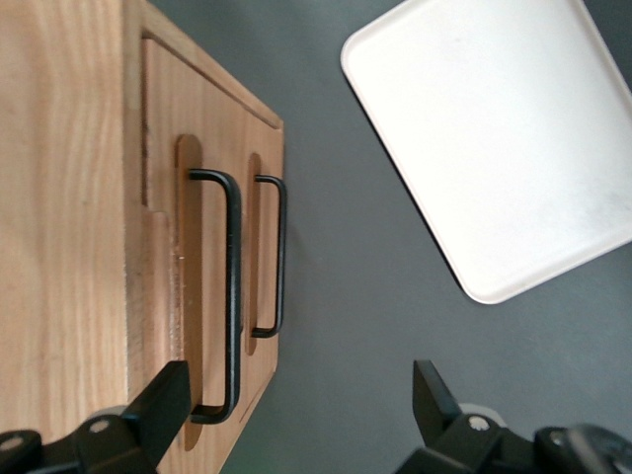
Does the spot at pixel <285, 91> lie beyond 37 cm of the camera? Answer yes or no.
yes

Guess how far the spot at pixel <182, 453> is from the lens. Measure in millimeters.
248 mm.

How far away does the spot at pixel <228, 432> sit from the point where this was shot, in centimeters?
Roughly 34.8 cm.

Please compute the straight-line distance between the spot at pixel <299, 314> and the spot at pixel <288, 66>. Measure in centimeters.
That's roughly 33.3 cm.

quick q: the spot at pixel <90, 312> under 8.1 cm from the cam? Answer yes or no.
no

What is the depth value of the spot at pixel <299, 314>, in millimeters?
I'd say 534 mm.

